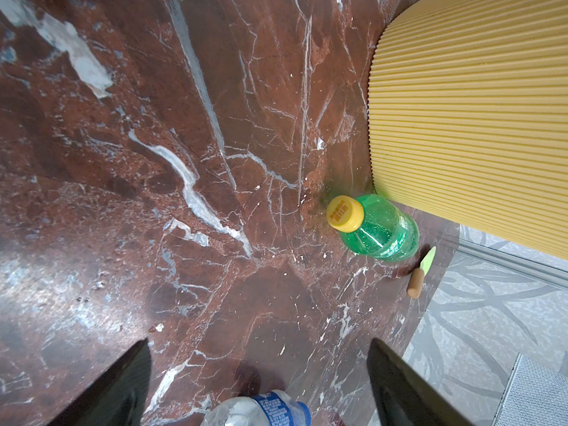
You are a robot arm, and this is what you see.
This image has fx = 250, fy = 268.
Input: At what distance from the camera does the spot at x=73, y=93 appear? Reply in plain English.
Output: Roughly 104mm.
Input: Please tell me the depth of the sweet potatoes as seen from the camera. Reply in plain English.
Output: I can't find the sweet potatoes in this picture.
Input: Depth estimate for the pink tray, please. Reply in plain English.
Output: I don't see any pink tray in this image.
